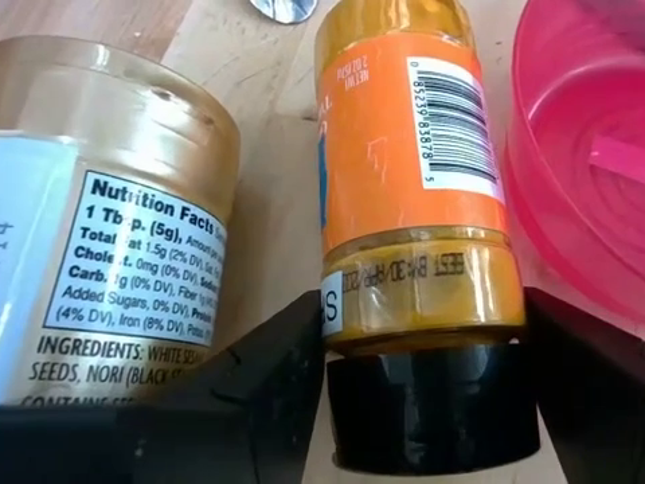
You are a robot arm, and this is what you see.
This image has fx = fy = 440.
Q: Is the gold-lidded seasoning jar at pixel (89, 214) right of the gripper or left of it?
A: Left.
Q: How far to the left or right of where the gripper is pointing is the orange bottle at pixel (405, 202), in cm?
A: 0.7 cm to the left.
